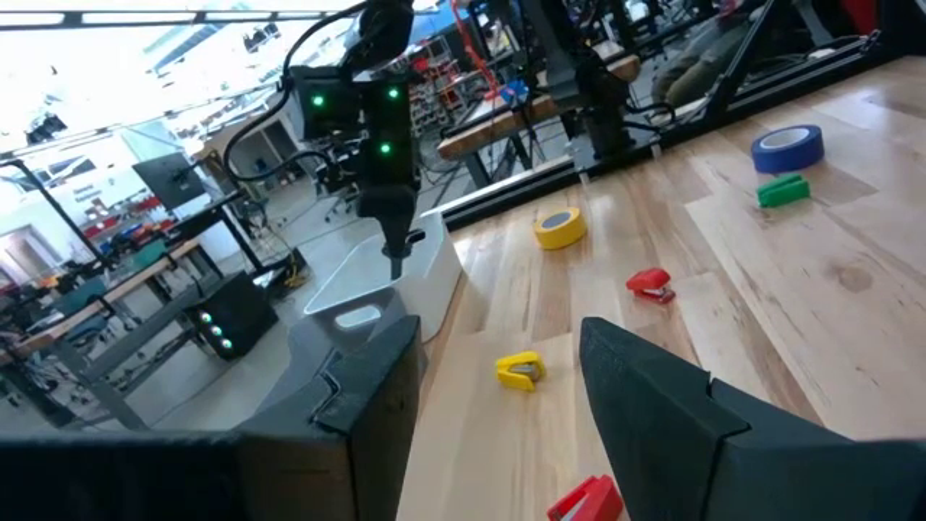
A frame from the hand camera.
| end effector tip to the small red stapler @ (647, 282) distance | 0.327 m. |
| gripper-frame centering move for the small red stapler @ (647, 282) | Right by 0.144 m / down by 0.096 m. |
